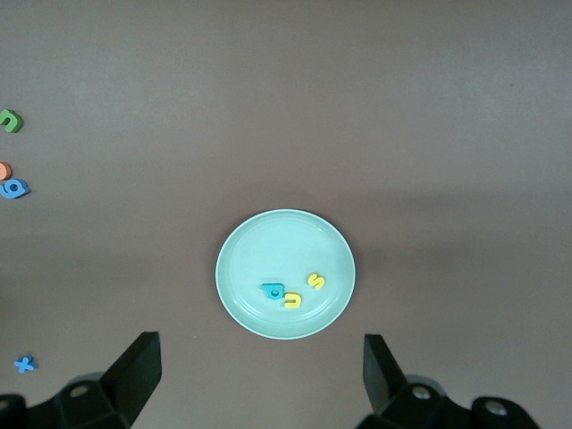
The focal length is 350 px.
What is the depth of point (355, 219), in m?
0.50
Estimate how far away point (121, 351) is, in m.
0.54
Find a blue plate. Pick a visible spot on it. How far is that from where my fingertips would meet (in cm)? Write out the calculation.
Where the fingertips would meet: pixel (265, 341), depth: about 16.4 cm
Blue plate: pixel (281, 246), depth: about 50.3 cm
Forward = object depth - fingertip depth = 50.3 - 16.4 = 33.9 cm
Right of the fingertips: about 0.1 cm
Down from the fingertips: about -1.6 cm
Total distance = sqrt(forward^2 + right^2 + down^2) = sqrt(33.9^2 + 0.1^2 + (-1.6)^2) = 33.9 cm
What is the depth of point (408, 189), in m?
0.49
